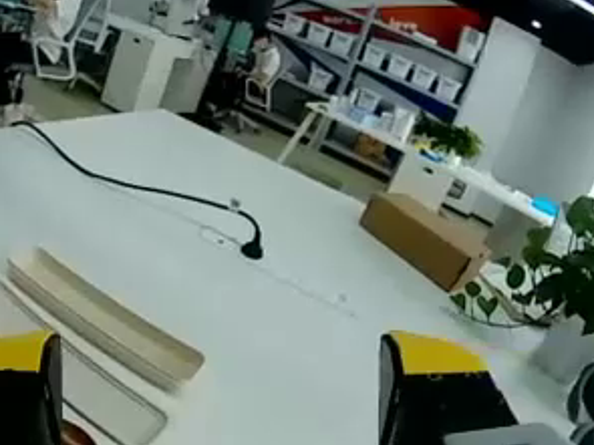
Prompt: Where along the depth axis is point (236, 147), counting from the camera? (in meters) Round it.
Response: 1.2 m

Prompt: Along the viewing direction, how far away is point (299, 133)? (in meters) Round it.
Response: 3.6 m

Prompt: Is point (216, 83) or is point (125, 401) the farther one from the camera?
Response: point (216, 83)

Prompt: Point (544, 113) is how far from the camera? (in meters) Round it.
Response: 5.2 m

